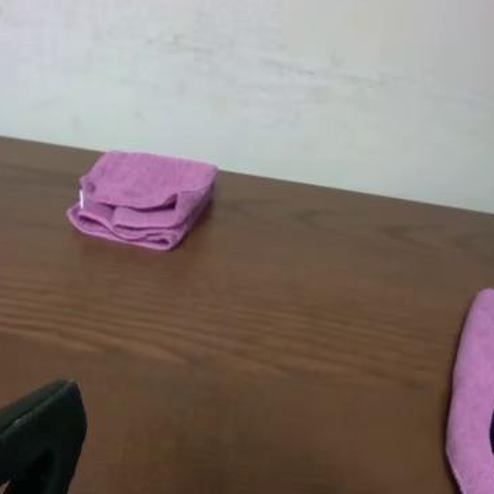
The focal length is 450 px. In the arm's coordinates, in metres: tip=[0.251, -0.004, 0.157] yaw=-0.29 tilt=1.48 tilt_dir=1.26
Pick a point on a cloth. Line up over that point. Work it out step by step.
Cloth: at (146, 194)
Spot straight below the gripper: below the picture
Gap right in the picture: about -0.117 m
Gap up in the picture: about 0.340 m
Picture right, in the arm's axes = (cos(yaw), sin(yaw)) = (cos(-0.29), sin(-0.29)) = (0.958, -0.286)
Picture up, in the arm's axes = (-sin(yaw), cos(yaw)) = (0.286, 0.958)
Move = gap right * picture right + gap up * picture up = -0.117 * (0.958, -0.286) + 0.340 * (0.286, 0.958) = (-0.015, 0.359) m
Target = tip + move = (0.251, -0.004) + (-0.015, 0.359) = (0.236, 0.355) m
Length of the move = sqrt((-0.015)^2 + 0.359^2) = 0.359 m
Lined up before moving (within 0.02 m)? 0.359 >= 0.02, so no
